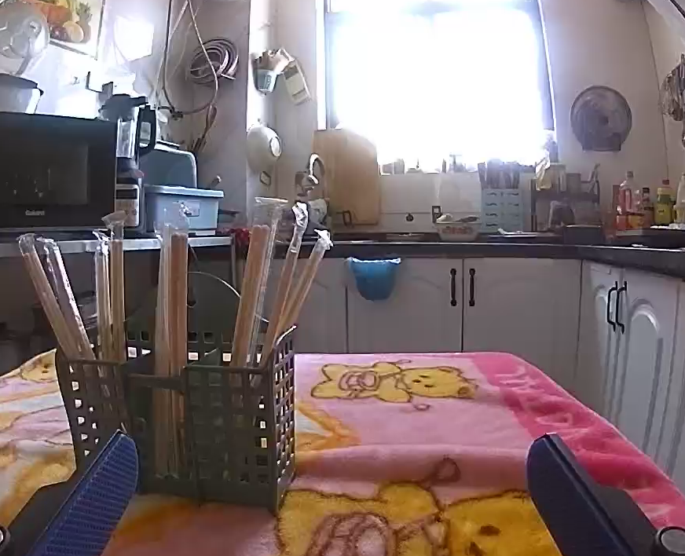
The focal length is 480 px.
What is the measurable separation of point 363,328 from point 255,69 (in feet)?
4.364

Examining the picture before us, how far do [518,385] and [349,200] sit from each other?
5.667 ft

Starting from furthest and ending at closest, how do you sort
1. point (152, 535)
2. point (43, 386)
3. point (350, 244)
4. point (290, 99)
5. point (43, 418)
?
1. point (290, 99)
2. point (350, 244)
3. point (43, 386)
4. point (43, 418)
5. point (152, 535)

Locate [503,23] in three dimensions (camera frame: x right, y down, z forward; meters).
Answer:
(0.822, -1.302, 2.120)

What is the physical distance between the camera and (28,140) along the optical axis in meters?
0.857

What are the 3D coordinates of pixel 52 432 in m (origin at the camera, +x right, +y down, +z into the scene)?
(-0.303, 0.158, 0.420)

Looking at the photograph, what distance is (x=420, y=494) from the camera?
32.9cm

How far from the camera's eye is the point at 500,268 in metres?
1.566

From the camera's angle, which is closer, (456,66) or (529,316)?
(529,316)

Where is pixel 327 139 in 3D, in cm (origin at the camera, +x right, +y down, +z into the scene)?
(-7.2, -66.9, 226.3)

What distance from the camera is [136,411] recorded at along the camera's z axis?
31.6 centimetres

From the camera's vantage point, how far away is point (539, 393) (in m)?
0.543

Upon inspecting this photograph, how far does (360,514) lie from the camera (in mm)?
303

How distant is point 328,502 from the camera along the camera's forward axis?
0.322 m

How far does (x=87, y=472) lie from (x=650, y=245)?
50.17 inches

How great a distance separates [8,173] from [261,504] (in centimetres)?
91.2

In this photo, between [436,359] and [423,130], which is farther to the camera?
[423,130]

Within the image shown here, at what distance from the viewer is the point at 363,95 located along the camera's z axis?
2.339 meters

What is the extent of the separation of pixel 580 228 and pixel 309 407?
156.5 centimetres

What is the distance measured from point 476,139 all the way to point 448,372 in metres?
1.786

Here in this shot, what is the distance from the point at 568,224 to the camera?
186.4cm

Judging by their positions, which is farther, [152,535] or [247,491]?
[247,491]

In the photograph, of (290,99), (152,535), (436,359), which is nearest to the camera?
(152,535)
